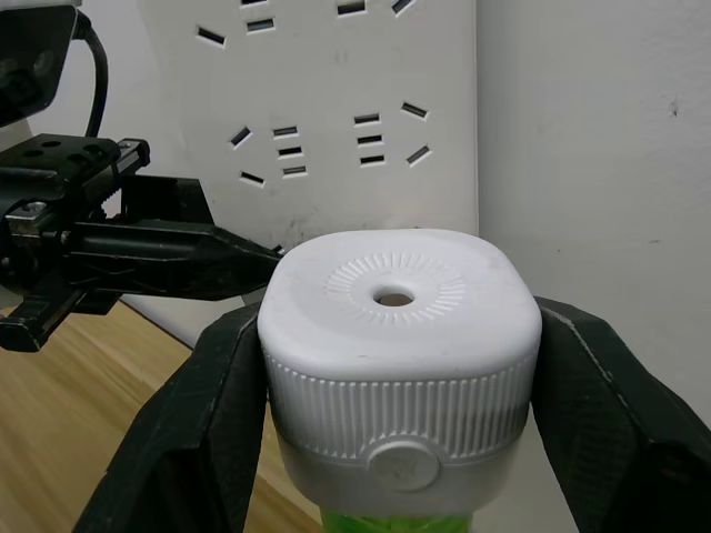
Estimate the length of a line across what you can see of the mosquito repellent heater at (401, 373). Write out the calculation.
Actual size ≈ 4.8 cm
Edges: (268, 373), (533, 373)
Apparent size = 533 - 268 = 265 px
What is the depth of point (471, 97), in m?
0.114
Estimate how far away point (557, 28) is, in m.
0.131
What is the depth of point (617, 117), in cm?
13.6
